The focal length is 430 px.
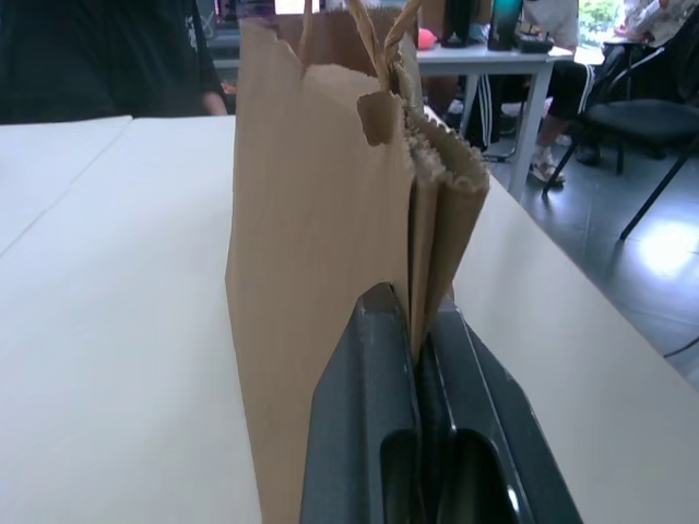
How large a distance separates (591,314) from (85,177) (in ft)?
1.51

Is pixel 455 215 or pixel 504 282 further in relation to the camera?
pixel 504 282

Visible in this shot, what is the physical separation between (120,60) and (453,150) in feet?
3.18

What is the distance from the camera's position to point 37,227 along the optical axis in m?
0.34

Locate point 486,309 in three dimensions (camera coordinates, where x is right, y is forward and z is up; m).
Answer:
(0.085, 0.263, -0.028)

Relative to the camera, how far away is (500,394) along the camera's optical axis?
63 mm

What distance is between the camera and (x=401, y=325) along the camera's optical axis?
70 millimetres

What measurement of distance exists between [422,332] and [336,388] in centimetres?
1.7

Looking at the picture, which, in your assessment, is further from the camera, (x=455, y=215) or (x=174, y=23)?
(x=174, y=23)

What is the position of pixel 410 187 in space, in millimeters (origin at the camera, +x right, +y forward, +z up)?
(10, 70, 12)

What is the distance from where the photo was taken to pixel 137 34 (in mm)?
824

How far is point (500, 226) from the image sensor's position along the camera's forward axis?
0.35 meters

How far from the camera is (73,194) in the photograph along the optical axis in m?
0.40

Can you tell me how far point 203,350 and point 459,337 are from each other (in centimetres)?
18.9

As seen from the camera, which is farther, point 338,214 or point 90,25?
point 90,25

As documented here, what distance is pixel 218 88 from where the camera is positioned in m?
0.96

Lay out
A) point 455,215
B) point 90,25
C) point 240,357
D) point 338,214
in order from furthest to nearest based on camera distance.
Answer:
point 90,25, point 240,357, point 338,214, point 455,215

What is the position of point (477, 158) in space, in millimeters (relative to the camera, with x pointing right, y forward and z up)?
(21, 69, 17)

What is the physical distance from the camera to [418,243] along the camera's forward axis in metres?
0.07

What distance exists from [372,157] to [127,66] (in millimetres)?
943

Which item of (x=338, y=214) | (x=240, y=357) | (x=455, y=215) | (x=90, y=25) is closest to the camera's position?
(x=455, y=215)

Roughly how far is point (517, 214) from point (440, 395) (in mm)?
343

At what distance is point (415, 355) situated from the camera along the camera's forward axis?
0.231ft
